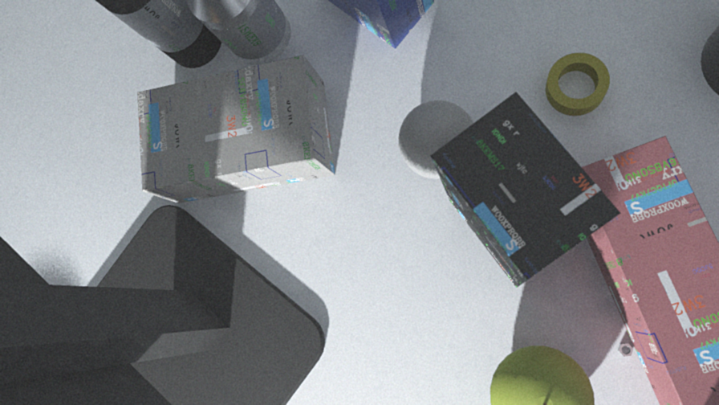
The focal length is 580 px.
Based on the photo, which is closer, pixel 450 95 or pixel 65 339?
pixel 65 339

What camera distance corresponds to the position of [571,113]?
1.626 ft

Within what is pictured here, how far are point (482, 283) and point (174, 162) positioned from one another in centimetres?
28.8

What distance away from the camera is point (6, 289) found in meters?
0.333

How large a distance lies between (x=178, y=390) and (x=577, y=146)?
0.417m

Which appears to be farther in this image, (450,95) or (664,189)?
(450,95)

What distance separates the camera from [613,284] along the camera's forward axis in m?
0.447

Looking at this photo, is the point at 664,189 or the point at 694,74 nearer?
the point at 664,189

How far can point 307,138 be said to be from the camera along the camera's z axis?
0.484 metres

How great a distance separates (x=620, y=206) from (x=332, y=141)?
258mm

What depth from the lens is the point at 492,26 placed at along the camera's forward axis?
0.531 m

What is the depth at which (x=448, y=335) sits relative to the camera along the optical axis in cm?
49.3

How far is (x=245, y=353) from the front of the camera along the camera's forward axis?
520 mm

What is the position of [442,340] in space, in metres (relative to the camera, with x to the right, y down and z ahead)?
(0.071, 0.118, 0.494)

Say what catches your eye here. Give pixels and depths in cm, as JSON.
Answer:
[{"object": "box", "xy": [520, 190], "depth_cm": 33.9}, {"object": "ball", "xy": [430, 133], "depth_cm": 45.9}]

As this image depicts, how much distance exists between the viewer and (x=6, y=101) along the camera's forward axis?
64.2 cm

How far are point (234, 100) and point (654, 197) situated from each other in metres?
0.343

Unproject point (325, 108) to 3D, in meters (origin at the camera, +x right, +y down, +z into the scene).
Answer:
(-0.032, -0.088, 0.546)
